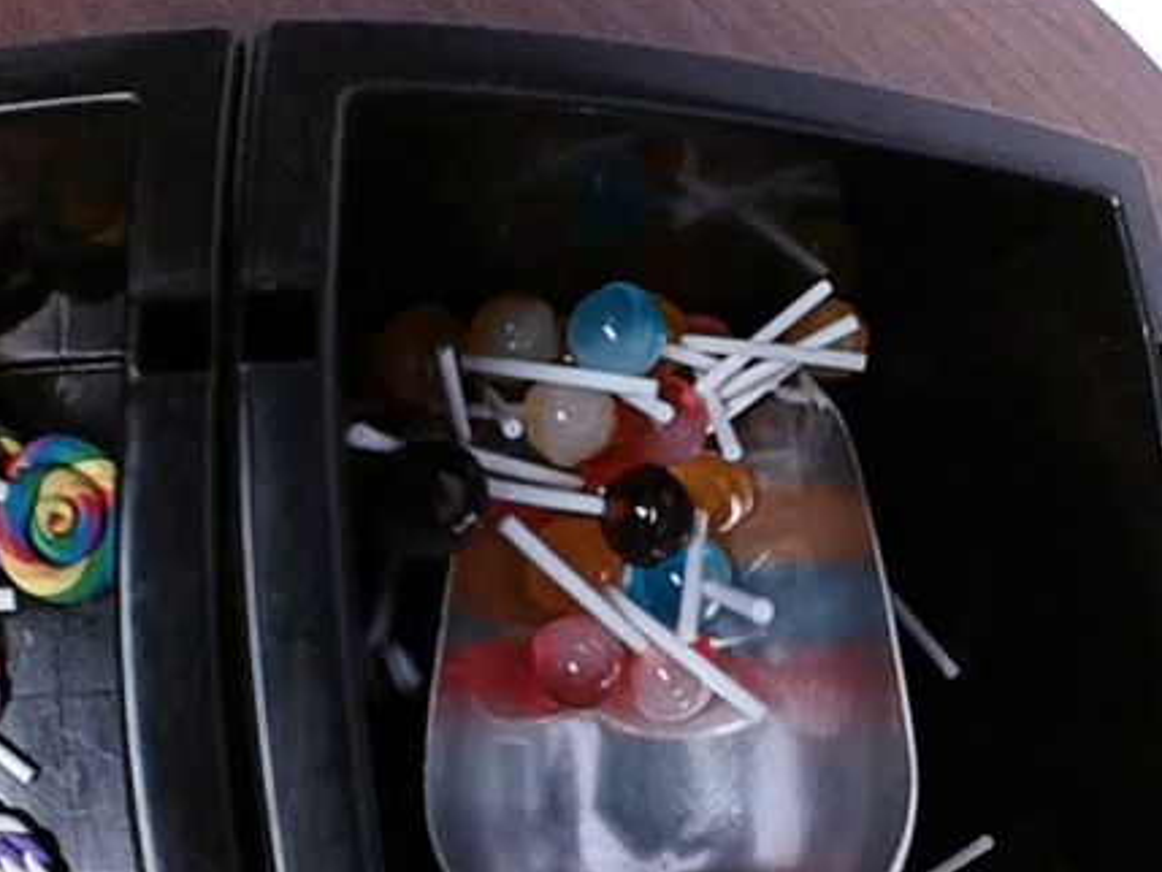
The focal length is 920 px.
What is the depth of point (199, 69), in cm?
7.3
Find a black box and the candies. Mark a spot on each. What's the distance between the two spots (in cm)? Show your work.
Black box: at (283, 599), depth ≈ 7.2 cm
Candies: at (589, 329), depth ≈ 12.8 cm
Gap across the image ≈ 4.2 cm
Depth gap = 12.8 - 7.2 = 5.6 cm
Total distance = √(gap across the image² + depth gap²) = √(4.2² + 5.6²) = 7.0 cm
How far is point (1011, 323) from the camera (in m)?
0.133
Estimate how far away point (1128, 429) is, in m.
0.116
